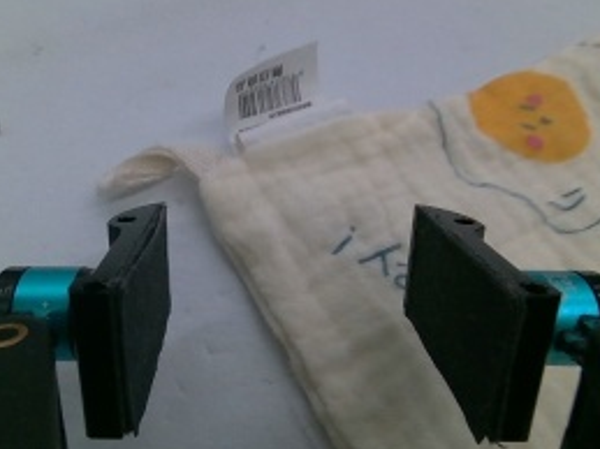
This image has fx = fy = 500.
Let me know the depth of the surface at (538, 19). Answer: 184 mm.
Camera-to-surface at (545, 413) range? Answer: 113 mm.
For the log: distance between the surface at (429, 12) and the surface at (545, 413)? Answer: 132 mm.
The surface at (244, 260) — depth? Answer: 122 mm.
Which object has the greater depth, the surface at (66, 170) or the surface at (429, 12)? Answer: The surface at (429, 12).
Give me the depth of the surface at (533, 216). Answer: 140 mm.
Compute the depth of the surface at (274, 278) in camera coordinates. Answer: 121 mm.
